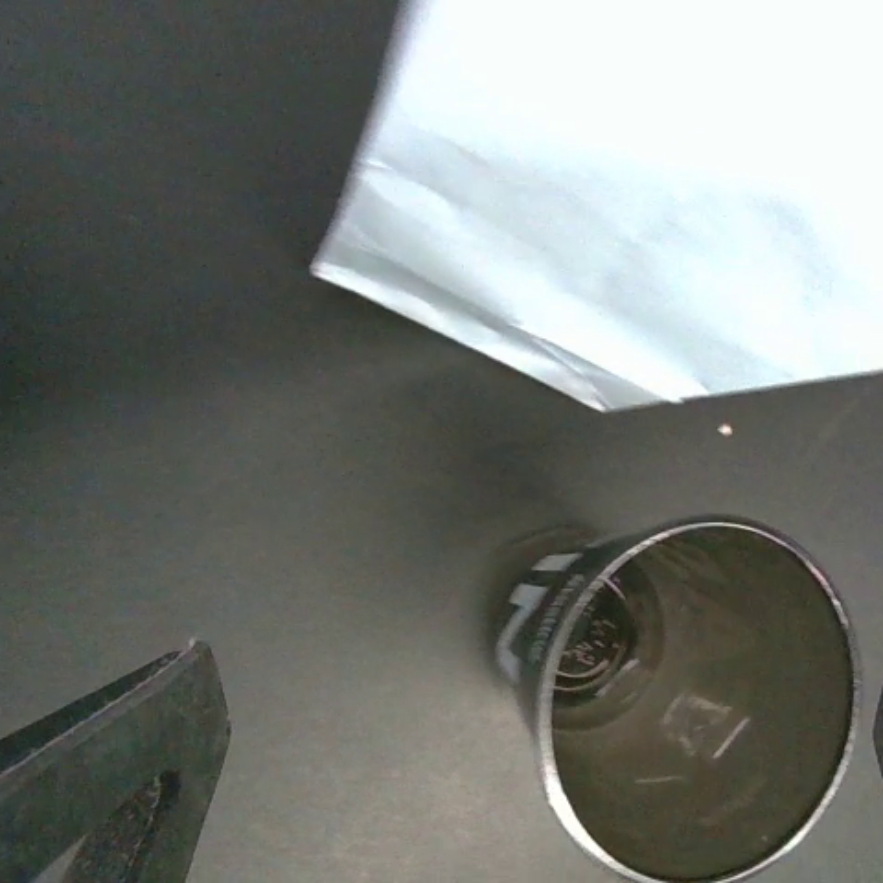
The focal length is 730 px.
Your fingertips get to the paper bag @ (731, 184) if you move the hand 2.9 cm to the right, 5.9 cm up and 5.5 cm forward.
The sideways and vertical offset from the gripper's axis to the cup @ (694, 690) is 4.6 cm to the right and 10.3 cm down.
